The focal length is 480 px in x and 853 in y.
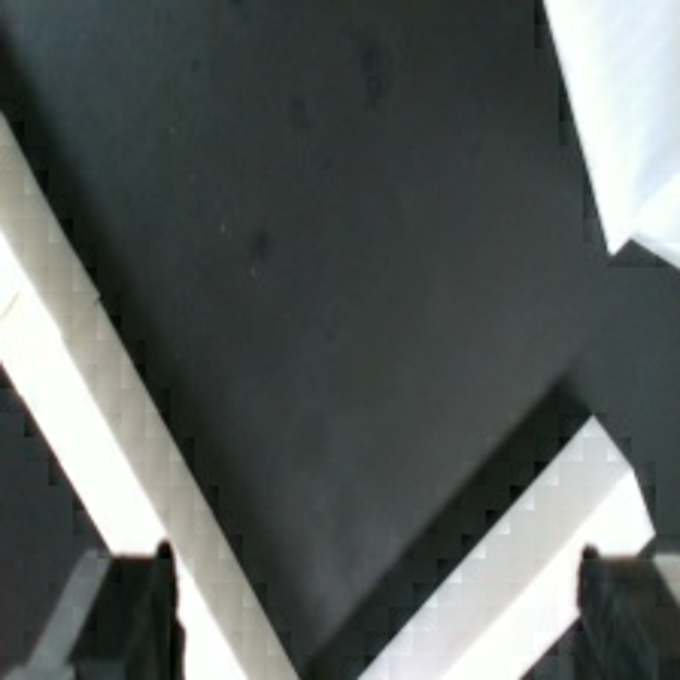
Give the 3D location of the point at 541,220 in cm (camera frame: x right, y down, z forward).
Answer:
(8.2, -2.7, 19.9)

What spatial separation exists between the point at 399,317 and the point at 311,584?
8.3 cm

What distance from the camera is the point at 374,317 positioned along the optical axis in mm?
204

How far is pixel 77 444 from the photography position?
0.579 feet

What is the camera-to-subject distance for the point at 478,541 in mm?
224

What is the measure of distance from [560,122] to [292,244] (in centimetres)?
11.1

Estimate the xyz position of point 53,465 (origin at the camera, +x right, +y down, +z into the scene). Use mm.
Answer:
(-127, 32, 209)

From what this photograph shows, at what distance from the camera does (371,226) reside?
0.197m

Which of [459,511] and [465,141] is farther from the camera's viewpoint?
[459,511]

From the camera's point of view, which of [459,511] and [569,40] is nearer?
[569,40]

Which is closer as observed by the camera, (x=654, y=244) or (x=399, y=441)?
(x=654, y=244)

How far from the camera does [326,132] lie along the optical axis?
0.624ft

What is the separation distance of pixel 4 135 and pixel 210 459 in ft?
0.348

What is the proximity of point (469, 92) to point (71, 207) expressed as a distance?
0.526 ft

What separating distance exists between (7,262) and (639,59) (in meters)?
0.236

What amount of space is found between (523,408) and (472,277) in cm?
4.2

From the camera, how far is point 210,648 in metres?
0.191

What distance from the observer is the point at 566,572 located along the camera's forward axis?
7.54 inches

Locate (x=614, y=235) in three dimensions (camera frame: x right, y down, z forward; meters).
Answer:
(0.112, -0.023, 0.199)

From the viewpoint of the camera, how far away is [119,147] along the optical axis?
0.620 feet

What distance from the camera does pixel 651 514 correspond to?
224 millimetres
